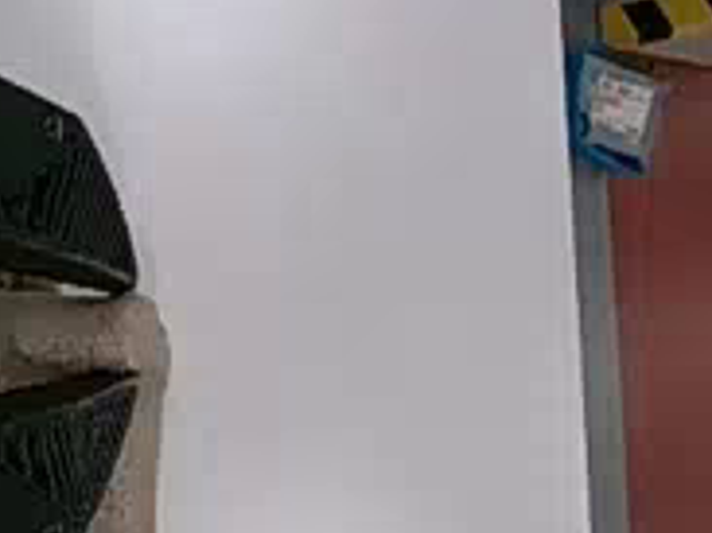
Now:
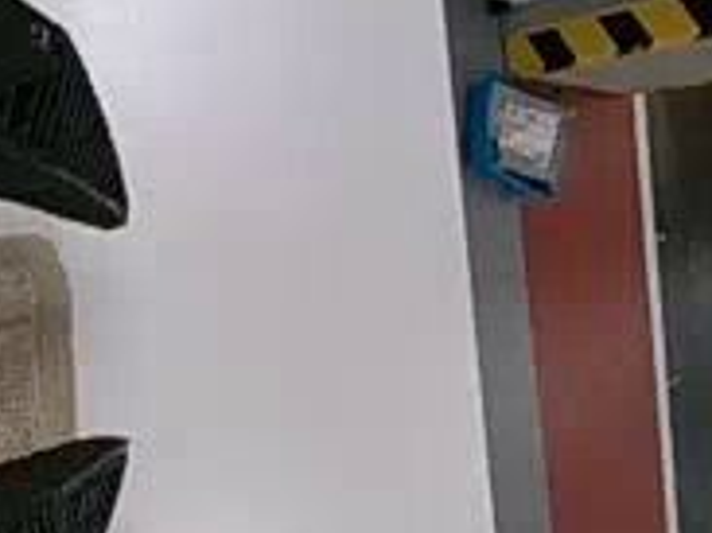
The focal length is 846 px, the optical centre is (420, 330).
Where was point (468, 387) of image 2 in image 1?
[570, 376]
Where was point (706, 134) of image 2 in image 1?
out of view
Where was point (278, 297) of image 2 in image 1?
[379, 278]
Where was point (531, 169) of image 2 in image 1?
[622, 145]
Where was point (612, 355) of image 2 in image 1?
[698, 339]
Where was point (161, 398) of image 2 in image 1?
[258, 382]
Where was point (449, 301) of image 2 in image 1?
[553, 285]
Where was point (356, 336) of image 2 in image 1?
[457, 320]
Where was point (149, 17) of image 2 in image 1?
out of view
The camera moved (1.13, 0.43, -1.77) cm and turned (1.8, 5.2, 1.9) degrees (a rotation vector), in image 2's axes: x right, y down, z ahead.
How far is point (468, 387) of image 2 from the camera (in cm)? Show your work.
In image 1: (570, 376)
Lens distortion: small
With the camera's turn undone = (570, 376) rotated by (-1.8, -5.2, -1.9) degrees = (494, 398)
Parallax in x = 494 - 468 = 26 px
Pixels from centre = 494 - 420 = 74 px
Depth = (focal length * move right - pixels from centre * move ahead) / parallax = (846 * 1.13 - 74 * (-1.77)) / 26 = (955.98 - (-130.98)) / 26 = 1086.96 / 26 = 41.8 cm
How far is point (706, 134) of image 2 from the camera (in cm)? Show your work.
In image 1: out of view, so can't triangulate
Depth by eye: about 352.6 cm
